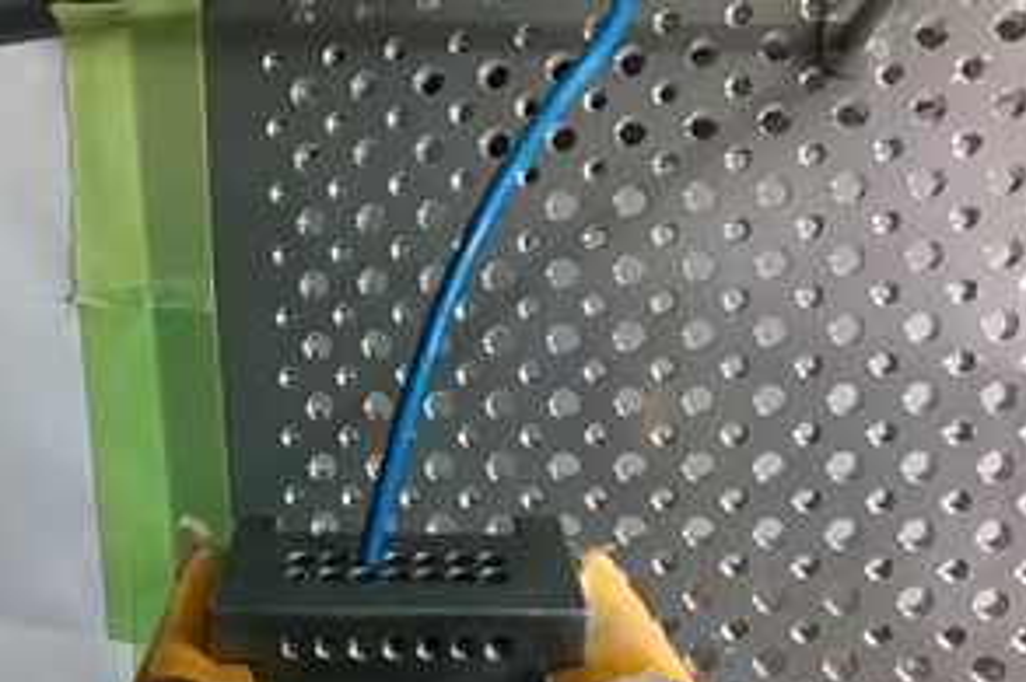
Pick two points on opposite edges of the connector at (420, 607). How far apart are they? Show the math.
Actual size ≈ 4.3 cm
Edge pixels: (211, 605), (582, 610)
Size in the image = √((582 − 211)² + (610 − 605)²) = 371 px
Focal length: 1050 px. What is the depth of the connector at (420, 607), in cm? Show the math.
Distance from the camera = focal length × actual size / size in the image = 1050 × 4.3 / 371 = 12.2 cm
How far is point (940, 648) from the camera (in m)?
0.31
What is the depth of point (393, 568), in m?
0.13
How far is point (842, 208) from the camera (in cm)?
30.0
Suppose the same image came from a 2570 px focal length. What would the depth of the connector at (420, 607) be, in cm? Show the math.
Distance from the camera = focal length × actual size / size in the image = 2570 × 4.3 / 371 = 29.8 cm
